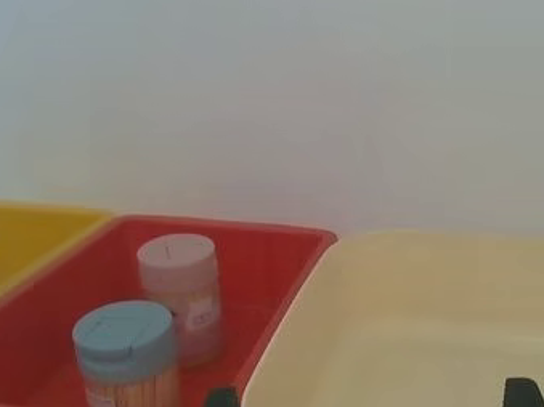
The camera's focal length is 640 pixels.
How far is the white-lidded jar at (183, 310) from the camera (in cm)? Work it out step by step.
True span ~ 8.7 cm
Opposite edges: (174, 234), (190, 364)
Span in the image = sqrt((190 - 174)**2 + (364 - 234)**2) = 131 px
Depth = focal length * true span / span in the image = 640 * 8.7 / 131 = 42.5 cm
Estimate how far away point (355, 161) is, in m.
0.509
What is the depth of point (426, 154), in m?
0.495
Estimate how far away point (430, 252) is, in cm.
45.2
